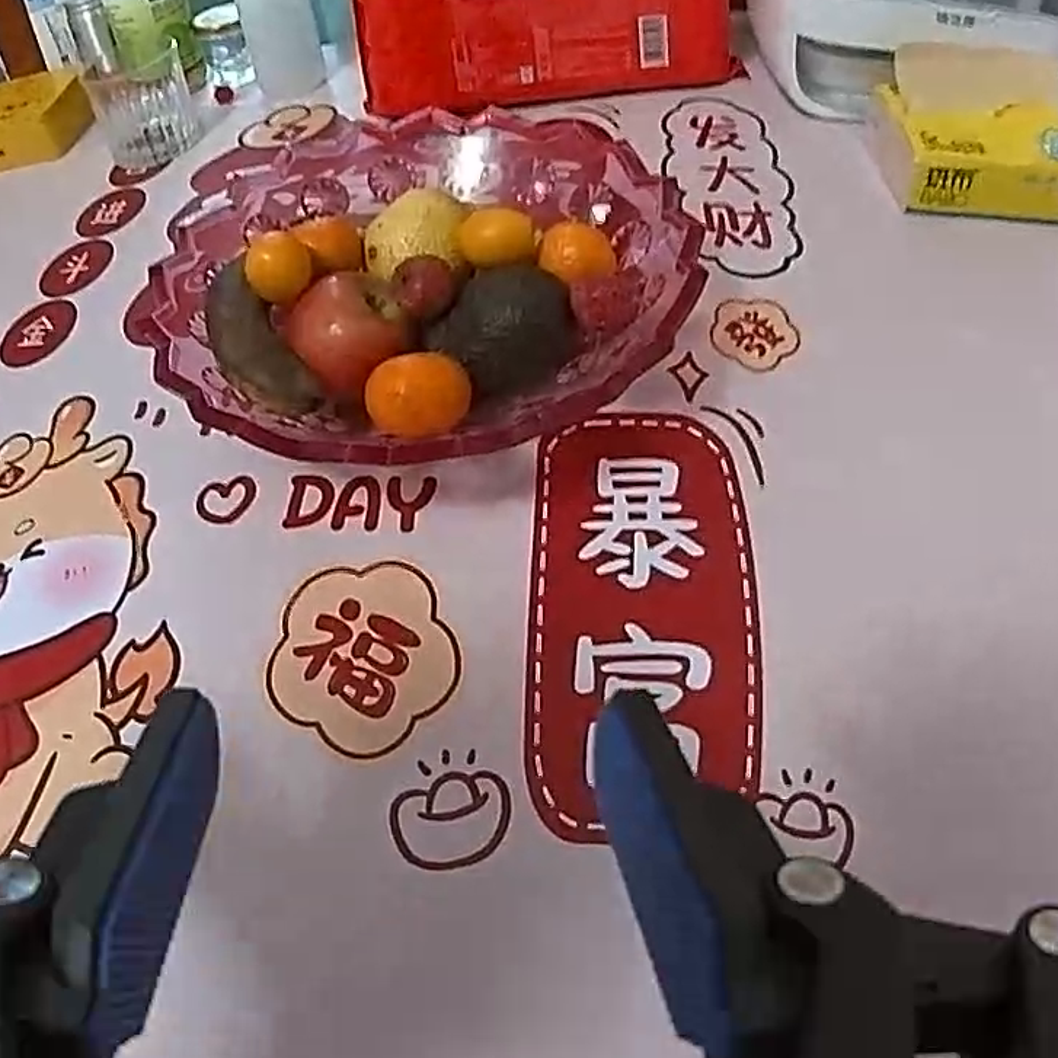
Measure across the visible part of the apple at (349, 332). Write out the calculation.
Physical size ≈ 5.3 cm
Endpoints: (309, 373), (385, 297)
Size in pixels = √((385 − 309)² + (373 − 297)²) = 107 px
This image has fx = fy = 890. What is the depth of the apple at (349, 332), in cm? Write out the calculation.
Depth = focal length × physical size ÷ size in pixels = 890 × 5.3 ÷ 107 = 44.1 cm
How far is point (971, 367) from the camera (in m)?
0.411
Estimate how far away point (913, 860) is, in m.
0.270
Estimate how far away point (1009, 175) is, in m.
0.454
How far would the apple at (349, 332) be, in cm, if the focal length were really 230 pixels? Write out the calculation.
Depth = focal length × physical size ÷ size in pixels = 230 × 5.3 ÷ 107 = 11.4 cm
